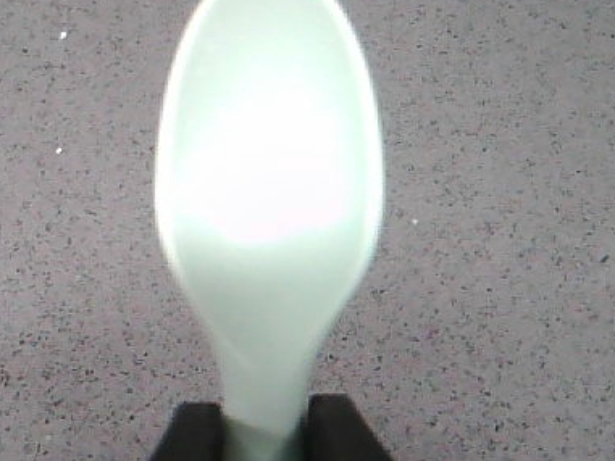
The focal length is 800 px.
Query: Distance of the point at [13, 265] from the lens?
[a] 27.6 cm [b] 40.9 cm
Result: b
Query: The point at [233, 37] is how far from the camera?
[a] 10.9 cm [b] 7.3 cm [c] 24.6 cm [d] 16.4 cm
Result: a
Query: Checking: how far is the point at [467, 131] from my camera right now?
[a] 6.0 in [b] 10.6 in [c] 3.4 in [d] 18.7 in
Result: d
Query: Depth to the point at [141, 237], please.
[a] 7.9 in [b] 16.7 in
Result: b
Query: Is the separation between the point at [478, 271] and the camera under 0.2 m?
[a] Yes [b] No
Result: b
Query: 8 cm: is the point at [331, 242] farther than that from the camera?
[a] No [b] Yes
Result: b
